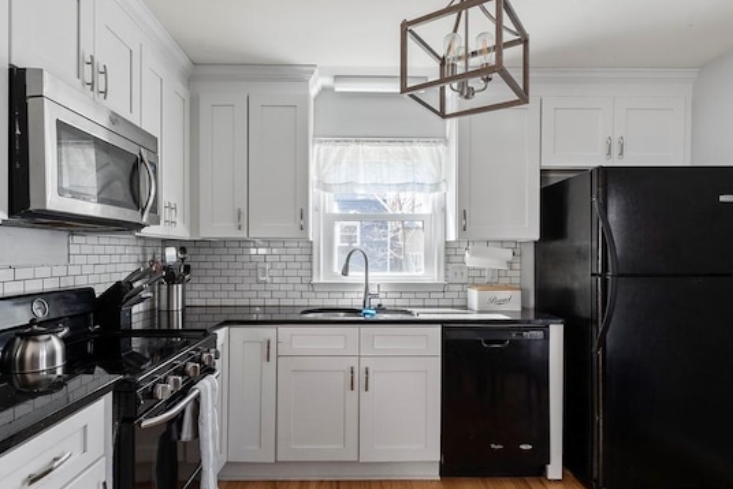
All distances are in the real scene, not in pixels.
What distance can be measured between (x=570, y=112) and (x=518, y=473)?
2.23 meters

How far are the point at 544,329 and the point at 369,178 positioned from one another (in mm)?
1501

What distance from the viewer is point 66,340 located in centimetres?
201

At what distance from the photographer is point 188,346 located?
6.41 ft

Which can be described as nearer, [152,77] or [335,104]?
[152,77]

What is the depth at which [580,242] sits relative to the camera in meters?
2.70

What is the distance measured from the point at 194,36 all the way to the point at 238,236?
3.78 feet

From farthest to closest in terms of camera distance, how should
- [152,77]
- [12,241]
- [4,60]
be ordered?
[152,77] > [12,241] > [4,60]

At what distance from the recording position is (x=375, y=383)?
270 centimetres

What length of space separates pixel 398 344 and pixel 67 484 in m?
1.77

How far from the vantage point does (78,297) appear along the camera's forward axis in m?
2.15

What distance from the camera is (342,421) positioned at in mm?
2683

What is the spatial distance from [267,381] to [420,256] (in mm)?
1376

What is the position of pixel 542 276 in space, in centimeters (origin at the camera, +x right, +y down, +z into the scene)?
(117, 22, 322)

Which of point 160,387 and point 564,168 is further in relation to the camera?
point 564,168

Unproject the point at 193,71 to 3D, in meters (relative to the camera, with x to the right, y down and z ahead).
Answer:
(-1.07, -1.07, 3.01)

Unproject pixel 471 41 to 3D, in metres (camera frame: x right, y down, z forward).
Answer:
(0.54, -1.05, 2.53)

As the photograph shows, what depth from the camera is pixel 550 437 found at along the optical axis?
8.87 feet

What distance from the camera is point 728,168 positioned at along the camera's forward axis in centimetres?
249

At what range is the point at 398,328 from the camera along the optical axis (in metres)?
2.71

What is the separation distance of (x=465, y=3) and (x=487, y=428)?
2189 mm

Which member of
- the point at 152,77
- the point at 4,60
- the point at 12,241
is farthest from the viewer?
the point at 152,77

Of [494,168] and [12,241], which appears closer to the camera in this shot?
[12,241]
